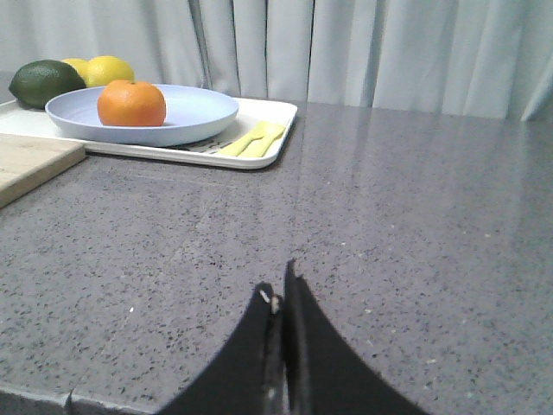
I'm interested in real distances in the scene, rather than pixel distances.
| Euclidean distance the point at (95,115) to the point at (541,243) | 516 mm. |
| Euclidean distance the point at (264,392) to the point at (507,323) | 231 mm. |
| Euclidean distance the point at (233,393) to the point at (376,290) | 218 mm. |
| the point at (264,392) distance to camera | 67 mm. |
| sensor-to-point at (110,124) distance | 467 mm. |
| depth to the point at (233,393) | 66 mm. |
| shallower of the point at (541,243) and the point at (376,290) | The point at (376,290). |
| the point at (95,115) depth (from camera) | 560 mm. |
